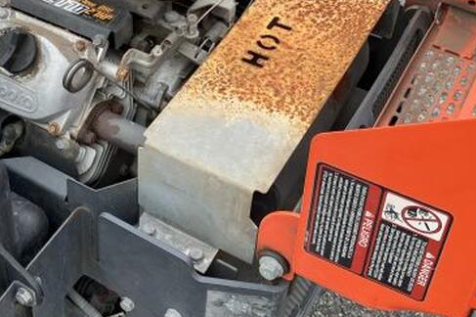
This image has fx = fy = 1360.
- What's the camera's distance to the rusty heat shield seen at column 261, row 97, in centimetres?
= 162.9
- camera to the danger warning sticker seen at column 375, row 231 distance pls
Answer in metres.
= 1.465
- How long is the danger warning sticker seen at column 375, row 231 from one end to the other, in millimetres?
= 151
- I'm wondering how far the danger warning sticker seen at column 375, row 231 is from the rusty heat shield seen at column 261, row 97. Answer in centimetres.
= 23.8
